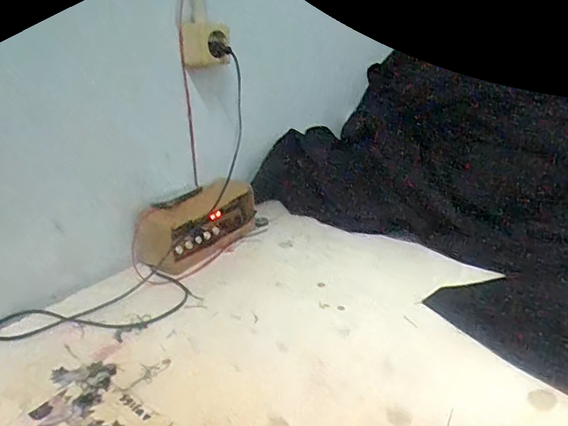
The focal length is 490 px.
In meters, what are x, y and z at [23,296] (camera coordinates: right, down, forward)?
(-0.333, 0.106, 0.622)

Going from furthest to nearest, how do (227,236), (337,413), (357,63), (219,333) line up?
(357,63) > (227,236) > (219,333) > (337,413)

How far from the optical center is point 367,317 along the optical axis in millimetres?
566

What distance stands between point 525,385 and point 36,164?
0.500 meters

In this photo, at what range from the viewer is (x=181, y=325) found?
579 millimetres

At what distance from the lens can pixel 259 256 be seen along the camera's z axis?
2.351 feet

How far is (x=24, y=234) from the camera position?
1.715ft

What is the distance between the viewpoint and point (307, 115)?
98.9 centimetres

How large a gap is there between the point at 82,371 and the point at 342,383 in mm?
272

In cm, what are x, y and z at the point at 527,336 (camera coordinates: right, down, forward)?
(25.7, 13.0, 51.4)

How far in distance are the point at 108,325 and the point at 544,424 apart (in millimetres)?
460

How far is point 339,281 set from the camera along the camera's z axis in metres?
0.645

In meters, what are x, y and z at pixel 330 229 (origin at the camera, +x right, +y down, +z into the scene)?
(0.074, 0.026, 0.779)

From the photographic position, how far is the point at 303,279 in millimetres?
650

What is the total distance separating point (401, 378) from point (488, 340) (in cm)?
11.5

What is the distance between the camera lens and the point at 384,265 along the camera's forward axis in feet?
2.201

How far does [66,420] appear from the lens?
45.5 cm

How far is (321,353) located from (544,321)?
243 mm

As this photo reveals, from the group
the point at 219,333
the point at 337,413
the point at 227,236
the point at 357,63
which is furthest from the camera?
the point at 357,63

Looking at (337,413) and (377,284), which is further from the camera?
(377,284)

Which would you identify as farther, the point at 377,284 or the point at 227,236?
the point at 227,236

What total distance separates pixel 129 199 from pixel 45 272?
145 mm

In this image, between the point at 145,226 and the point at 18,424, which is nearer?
the point at 18,424
